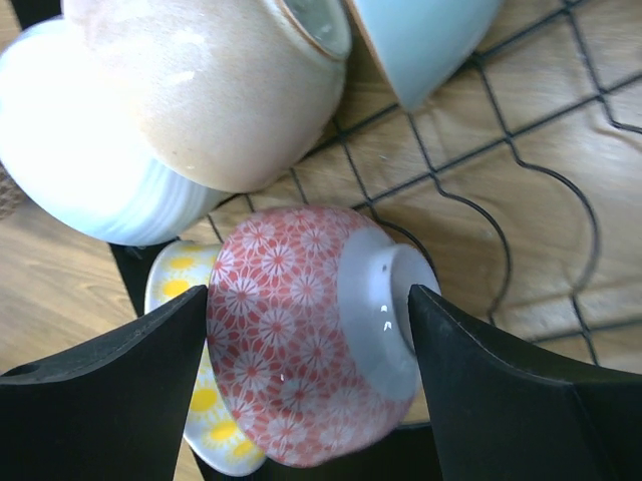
What is the true 3D distance from the spot at pixel (x=572, y=220) to the spot at pixel (x=595, y=264), in m? A rough figure will do. Answer in JSON. Answer: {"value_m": 0.02}
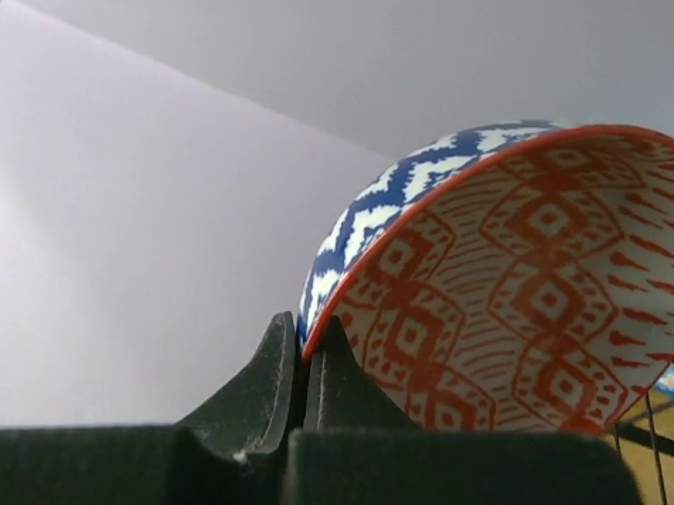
What is the true 3D distance from the spot at pixel (x=482, y=403) to the spot at pixel (x=408, y=214), in m? A rough figure will do. Answer in JSON. Answer: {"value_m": 0.10}
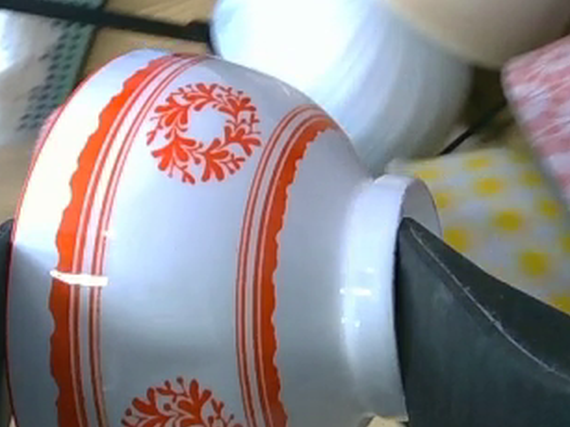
What is the true 3D distance from the spot at pixel (x=58, y=396) to the spot at pixel (x=390, y=312), in m? A rough figure will do. Answer in JSON. Answer: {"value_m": 0.06}
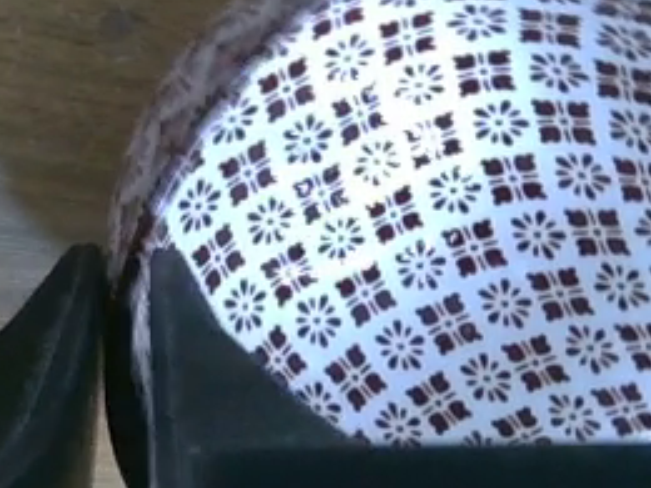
What is the true 3D distance from the spot at pixel (x=554, y=266) to the spot at pixel (x=454, y=8), in m? A rough figure will do. Answer in JSON. Answer: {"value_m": 0.05}
